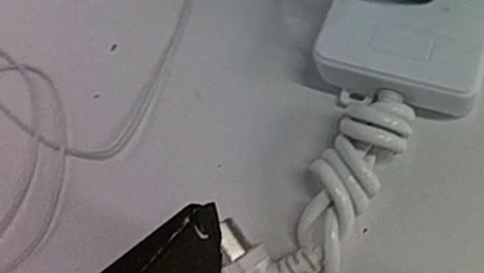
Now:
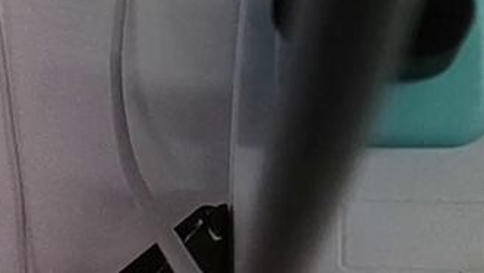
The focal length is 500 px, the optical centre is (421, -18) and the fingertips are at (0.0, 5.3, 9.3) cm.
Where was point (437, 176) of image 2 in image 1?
[416, 18]
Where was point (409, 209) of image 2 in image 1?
[404, 24]
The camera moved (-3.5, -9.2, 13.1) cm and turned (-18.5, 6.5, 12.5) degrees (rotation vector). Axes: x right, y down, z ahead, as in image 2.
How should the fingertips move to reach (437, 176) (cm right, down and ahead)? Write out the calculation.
In image 1: (416, 18)
Lens distortion: large, but it mostly cancels out here
Corrected for the turn = (416, 18) rotated by (18.5, -6.5, -12.5) degrees = (348, -139)
Parallax in y = -139 - 176 = -315 px
Pixels from centre = -139 - (-18) = -121 px
Depth = (focal length * move down - pixels from centre * move ahead) / parallax = (500 * (-9.2) - (-121) * 13.1) / (-315) = (-4600 - (-1585.1)) / (-315) = -3014.9 / (-315) = 9.6 cm
Right of the camera ~ 0.3 cm
Down from the camera ~ 3.9 cm
Offset = (right, down, depth) - fingertips = (0.3, 3.9, 9.6) - (0.0, 5.3, 9.3) = (0.3, -1.4, 0.3) cm
Is that point where the fingertips would close? maybe
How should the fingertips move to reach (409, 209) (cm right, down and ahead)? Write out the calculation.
In image 1: (404, 24)
Lens distortion: large, but it mostly cancels out here
Corrected for the turn = (404, 24) rotated by (18.5, -6.5, -12.5) degrees = (337, -130)
Parallax in y = -130 - 209 = -339 px
Pixels from centre = -130 - (-18) = -112 px
Depth = (focal length * move down - pixels from centre * move ahead) / parallax = (500 * (-9.2) - (-112) * 13.1) / (-339) = (-4600 - (-1467.2)) / (-339) = -3132.8 / (-339) = 9.2 cm
Right of the camera ~ -0.2 cm
Down from the camera ~ 4.5 cm
Offset = (right, down, depth) - fingertips = (-0.2, 4.5, 9.2) - (0.0, 5.3, 9.3) = (-0.2, -0.8, -0.1) cm
Is that point where the fingertips would close? yes
